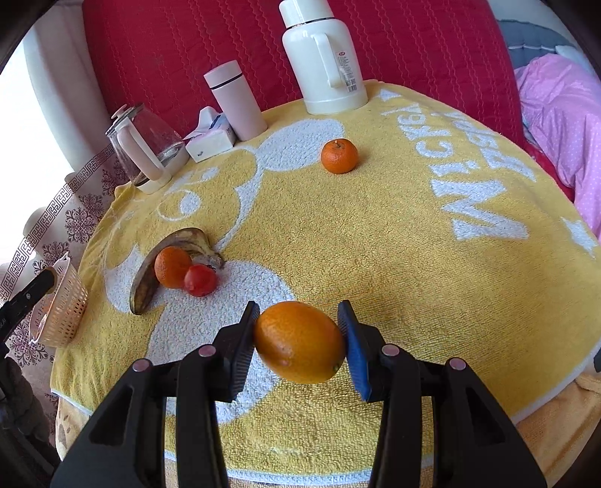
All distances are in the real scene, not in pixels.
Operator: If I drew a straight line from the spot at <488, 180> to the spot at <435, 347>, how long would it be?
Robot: I'd say 6.6 inches.
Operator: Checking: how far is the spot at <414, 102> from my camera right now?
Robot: Its depth is about 12.2 inches.
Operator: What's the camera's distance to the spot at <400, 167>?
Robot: Looks like 8.3 inches.
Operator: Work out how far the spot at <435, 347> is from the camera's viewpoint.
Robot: Maybe 4.2 inches.
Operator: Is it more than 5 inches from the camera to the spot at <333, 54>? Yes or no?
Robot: yes
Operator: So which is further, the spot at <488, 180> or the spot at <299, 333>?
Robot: The spot at <488, 180> is the more distant one.
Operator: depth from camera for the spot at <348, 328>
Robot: 3.8 inches.
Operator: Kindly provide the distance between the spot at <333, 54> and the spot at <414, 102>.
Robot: It's about 6.4 inches.
